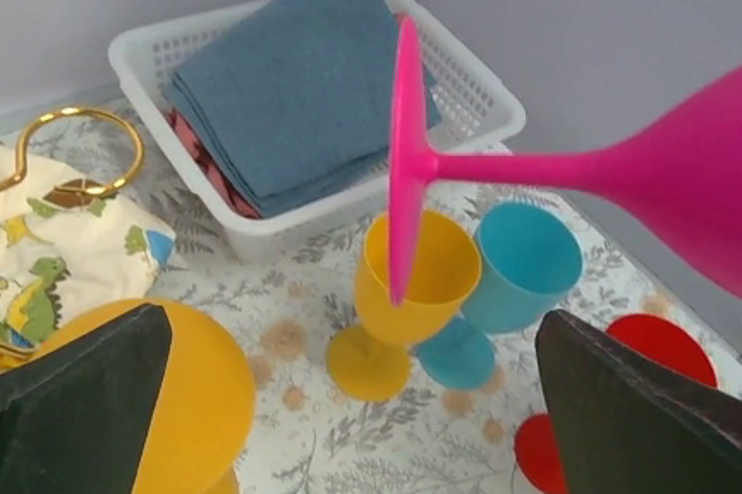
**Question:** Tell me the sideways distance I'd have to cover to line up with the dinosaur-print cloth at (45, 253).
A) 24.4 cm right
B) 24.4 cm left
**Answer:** B

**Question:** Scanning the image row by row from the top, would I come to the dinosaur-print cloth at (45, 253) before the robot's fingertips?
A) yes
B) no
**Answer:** A

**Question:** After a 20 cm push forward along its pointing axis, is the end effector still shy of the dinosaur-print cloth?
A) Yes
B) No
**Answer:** A

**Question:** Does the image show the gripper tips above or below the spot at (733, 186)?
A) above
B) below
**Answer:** B

